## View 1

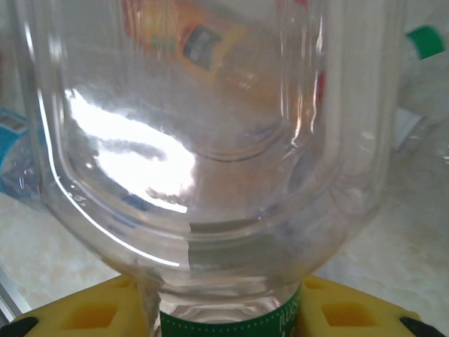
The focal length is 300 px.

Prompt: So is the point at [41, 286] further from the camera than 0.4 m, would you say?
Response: No.

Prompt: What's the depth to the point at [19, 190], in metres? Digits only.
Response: 0.238

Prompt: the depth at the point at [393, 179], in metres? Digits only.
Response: 0.251

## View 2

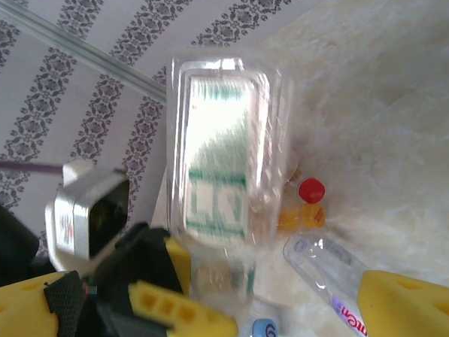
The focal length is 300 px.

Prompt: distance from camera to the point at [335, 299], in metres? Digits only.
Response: 0.284

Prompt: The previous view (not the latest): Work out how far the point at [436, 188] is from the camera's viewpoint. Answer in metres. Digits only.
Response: 0.245

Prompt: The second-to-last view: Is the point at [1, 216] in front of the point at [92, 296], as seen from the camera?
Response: No.

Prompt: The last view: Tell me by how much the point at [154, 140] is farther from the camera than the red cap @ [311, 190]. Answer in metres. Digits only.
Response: 0.529

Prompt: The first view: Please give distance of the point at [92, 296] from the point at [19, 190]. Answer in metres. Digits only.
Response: 0.216

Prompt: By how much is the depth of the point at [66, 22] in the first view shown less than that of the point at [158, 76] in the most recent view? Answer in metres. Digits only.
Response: 0.552

